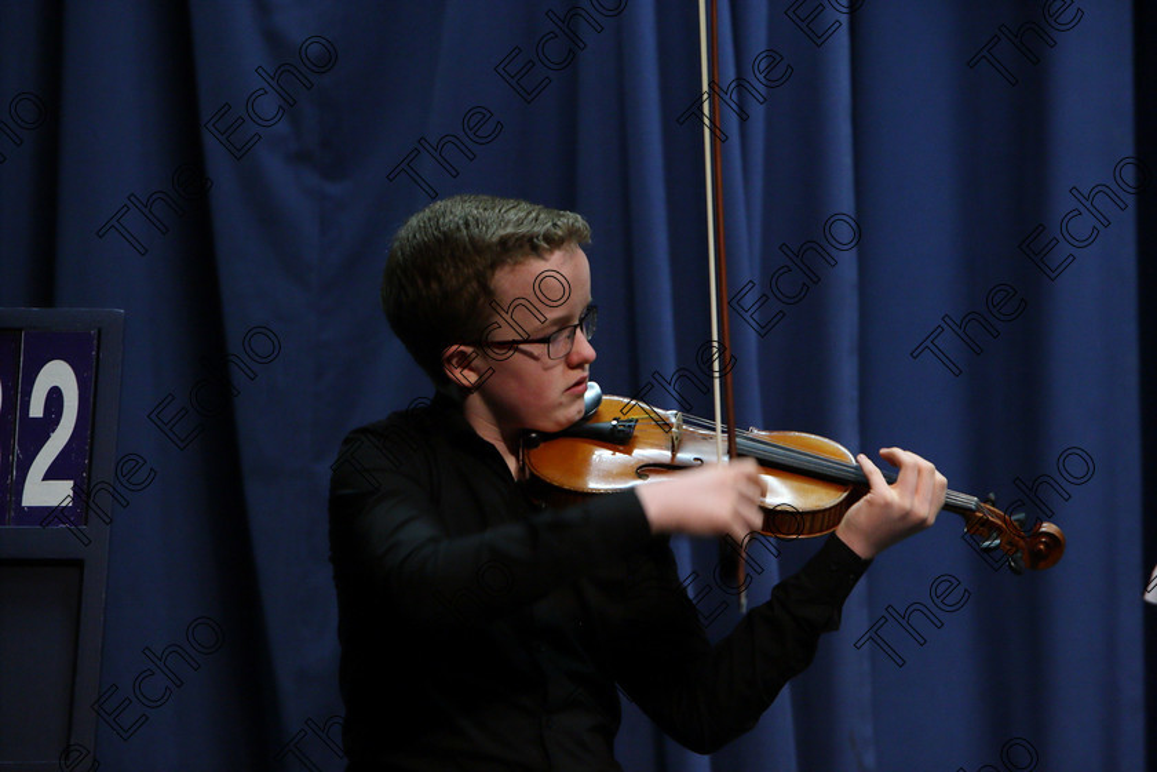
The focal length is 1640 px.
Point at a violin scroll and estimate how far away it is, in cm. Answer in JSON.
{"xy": [1017, 539], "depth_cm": 168.7}
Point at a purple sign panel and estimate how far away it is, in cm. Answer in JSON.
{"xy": [54, 428], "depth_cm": 164.7}
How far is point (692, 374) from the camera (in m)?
2.204
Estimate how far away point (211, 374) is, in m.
2.151
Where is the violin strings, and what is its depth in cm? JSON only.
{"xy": [814, 462], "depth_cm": 165.3}
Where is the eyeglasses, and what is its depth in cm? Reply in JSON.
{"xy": [555, 338], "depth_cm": 159.5}
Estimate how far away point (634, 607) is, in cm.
169.0
